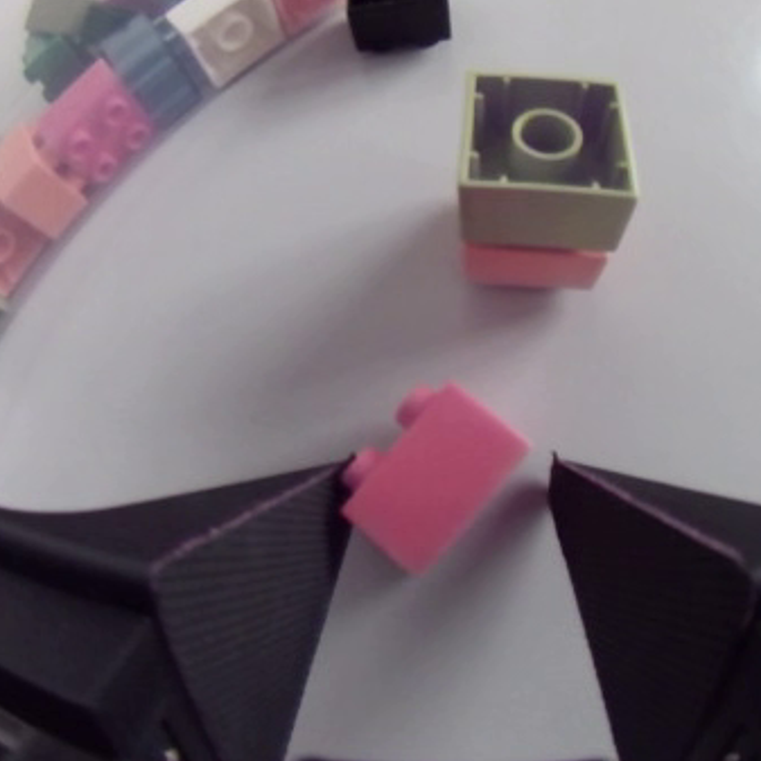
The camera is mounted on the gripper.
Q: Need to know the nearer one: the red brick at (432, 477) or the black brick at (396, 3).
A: red brick
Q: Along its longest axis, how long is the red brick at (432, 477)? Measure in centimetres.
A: 3.3
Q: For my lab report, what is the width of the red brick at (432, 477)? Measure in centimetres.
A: 2.1
